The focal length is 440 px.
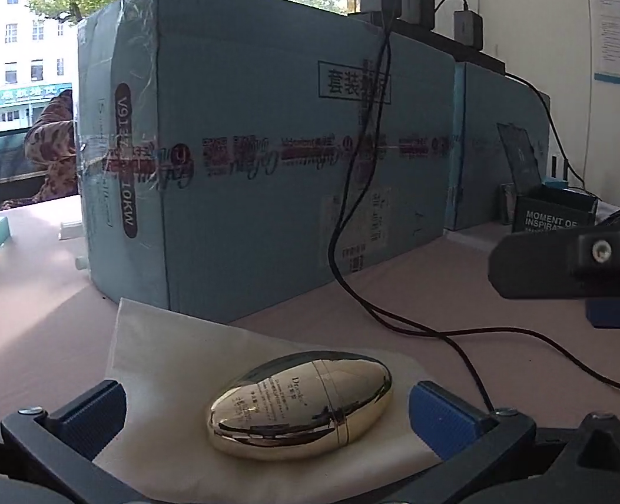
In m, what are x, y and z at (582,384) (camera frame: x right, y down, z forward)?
(0.230, 0.105, 0.305)

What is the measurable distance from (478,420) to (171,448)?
0.504ft

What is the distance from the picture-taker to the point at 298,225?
0.426m

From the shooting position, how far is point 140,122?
298mm

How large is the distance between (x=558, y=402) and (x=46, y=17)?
4008mm

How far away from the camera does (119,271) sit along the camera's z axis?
370 mm

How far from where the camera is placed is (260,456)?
0.196 metres

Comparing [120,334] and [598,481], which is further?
[120,334]

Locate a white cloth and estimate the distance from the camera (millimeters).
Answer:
(170, 343), 220 millimeters

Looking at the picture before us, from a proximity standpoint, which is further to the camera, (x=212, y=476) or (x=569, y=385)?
(x=569, y=385)

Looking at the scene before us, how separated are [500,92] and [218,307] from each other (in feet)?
2.222

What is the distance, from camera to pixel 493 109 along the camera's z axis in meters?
0.735

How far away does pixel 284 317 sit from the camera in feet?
1.332

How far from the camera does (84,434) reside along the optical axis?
0.103 meters

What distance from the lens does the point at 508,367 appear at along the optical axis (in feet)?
1.086

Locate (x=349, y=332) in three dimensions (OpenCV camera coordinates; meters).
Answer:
(0.035, 0.071, 0.382)

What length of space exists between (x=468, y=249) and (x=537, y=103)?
0.506 metres
